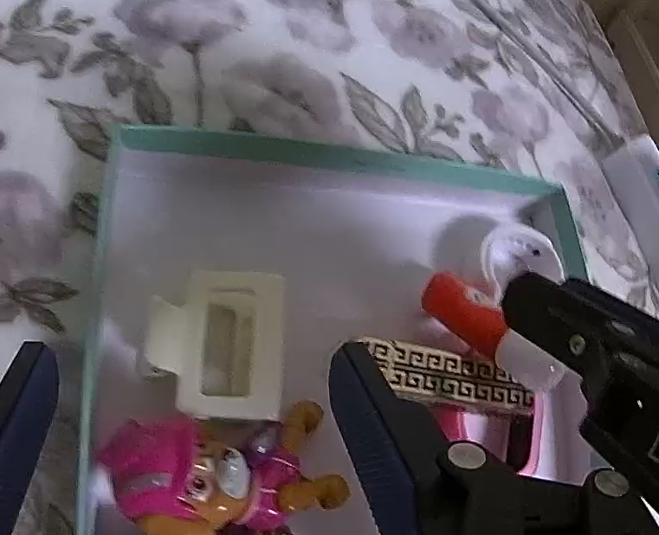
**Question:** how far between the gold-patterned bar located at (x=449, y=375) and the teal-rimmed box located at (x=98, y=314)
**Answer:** ~13.2 centimeters

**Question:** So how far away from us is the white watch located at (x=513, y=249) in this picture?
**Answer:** ~27.2 centimeters

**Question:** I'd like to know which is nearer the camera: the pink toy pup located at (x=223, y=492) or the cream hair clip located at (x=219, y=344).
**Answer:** the pink toy pup

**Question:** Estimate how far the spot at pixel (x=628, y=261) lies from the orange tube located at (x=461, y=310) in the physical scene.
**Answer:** ~19.1 centimeters

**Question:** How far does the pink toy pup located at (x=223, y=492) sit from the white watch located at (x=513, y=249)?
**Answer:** ~19.5 centimeters

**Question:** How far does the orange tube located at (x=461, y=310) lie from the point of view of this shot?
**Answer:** ~21.0 centimeters

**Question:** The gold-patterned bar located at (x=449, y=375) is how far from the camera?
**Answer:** ~20.3 centimeters

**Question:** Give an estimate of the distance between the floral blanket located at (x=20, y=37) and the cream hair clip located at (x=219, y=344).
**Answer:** ~18.1 centimeters

